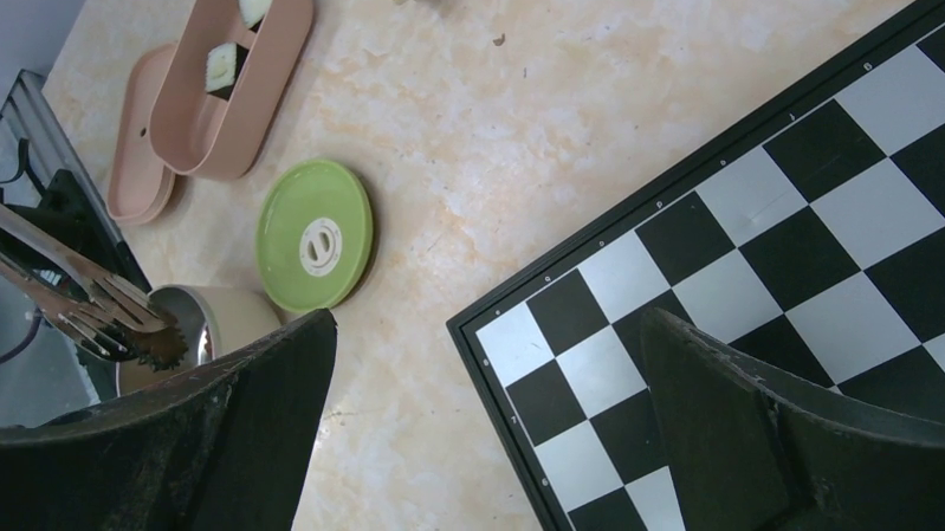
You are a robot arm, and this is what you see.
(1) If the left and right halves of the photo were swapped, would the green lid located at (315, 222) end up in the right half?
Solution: Yes
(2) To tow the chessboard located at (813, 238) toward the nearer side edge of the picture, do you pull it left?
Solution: No
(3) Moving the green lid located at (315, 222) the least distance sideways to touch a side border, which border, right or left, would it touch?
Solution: Left
